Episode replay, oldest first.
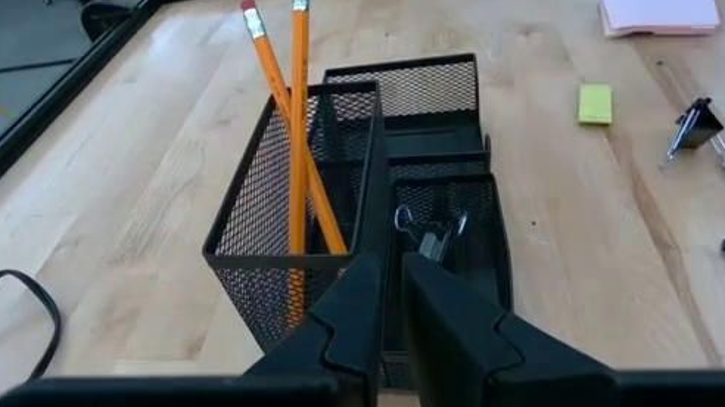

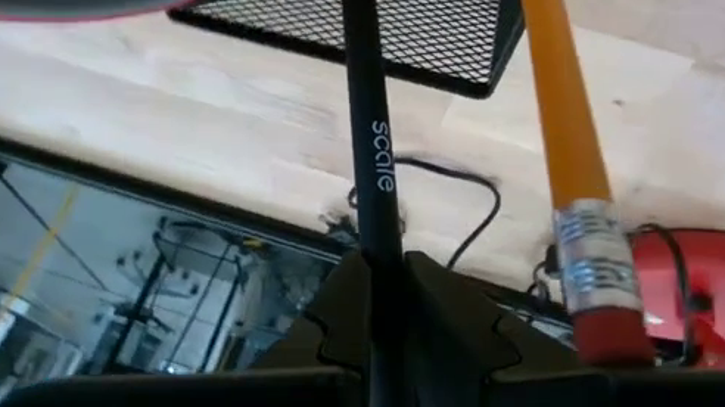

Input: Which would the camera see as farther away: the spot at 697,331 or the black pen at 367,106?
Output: the spot at 697,331
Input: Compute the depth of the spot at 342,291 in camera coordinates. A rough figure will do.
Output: approx. 8 cm
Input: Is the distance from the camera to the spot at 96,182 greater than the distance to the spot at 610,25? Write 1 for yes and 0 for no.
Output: 1
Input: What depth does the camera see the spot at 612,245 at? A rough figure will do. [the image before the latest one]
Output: approx. 25 cm
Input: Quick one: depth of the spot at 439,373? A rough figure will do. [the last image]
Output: approx. 8 cm
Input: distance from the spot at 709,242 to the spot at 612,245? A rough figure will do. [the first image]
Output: approx. 4 cm
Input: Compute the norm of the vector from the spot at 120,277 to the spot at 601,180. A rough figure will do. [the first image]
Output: approx. 30 cm
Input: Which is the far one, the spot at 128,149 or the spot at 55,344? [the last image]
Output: the spot at 55,344
